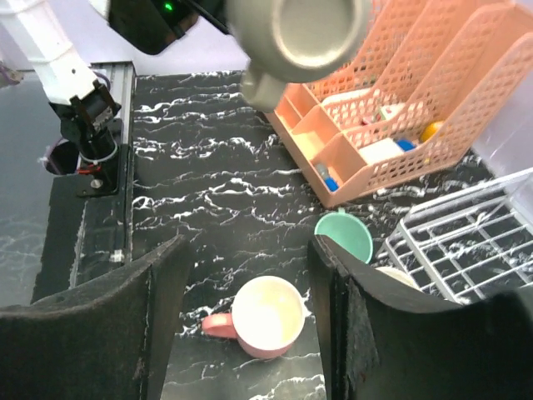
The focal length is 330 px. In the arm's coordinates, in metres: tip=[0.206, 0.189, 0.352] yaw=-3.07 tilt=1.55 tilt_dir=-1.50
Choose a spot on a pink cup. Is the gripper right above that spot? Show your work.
Pink cup: at (265, 321)
Spot straight below the gripper: (241, 380)
Error right in the image ≈ 0.026 m
Error up in the image ≈ 0.048 m
Image right, in the arm's axes = (cos(yaw), sin(yaw)) = (cos(-3.07), sin(-3.07)) = (-0.997, -0.072)
Image up, in the arm's axes = (-sin(yaw), cos(yaw)) = (0.072, -0.997)
Move = error right × image right + error up × image up = 0.026 × (-0.997, -0.072) + 0.048 × (0.072, -0.997) = (-0.022, -0.050) m
Goal = tip + move = (0.206, 0.189) + (-0.022, -0.050) = (0.184, 0.139) m
Length of the move = √((-0.022)² + (-0.050)²) = 0.055 m
Lined up (within 0.02 m)? 0.055 ≥ 0.02, so no
